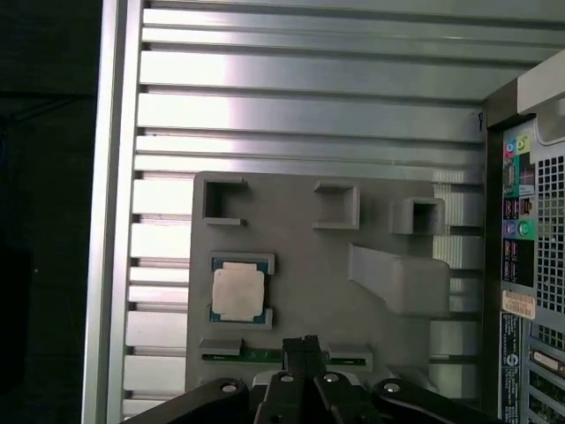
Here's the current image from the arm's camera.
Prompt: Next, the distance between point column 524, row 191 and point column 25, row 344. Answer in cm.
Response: 140.4 centimetres

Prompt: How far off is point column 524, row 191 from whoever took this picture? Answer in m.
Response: 0.280 metres

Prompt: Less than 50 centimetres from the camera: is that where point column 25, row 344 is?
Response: No

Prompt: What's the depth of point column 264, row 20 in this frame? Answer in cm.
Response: 32.6 centimetres

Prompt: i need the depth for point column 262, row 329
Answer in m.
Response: 0.311 metres

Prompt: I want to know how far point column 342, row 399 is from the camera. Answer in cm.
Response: 9.7 centimetres

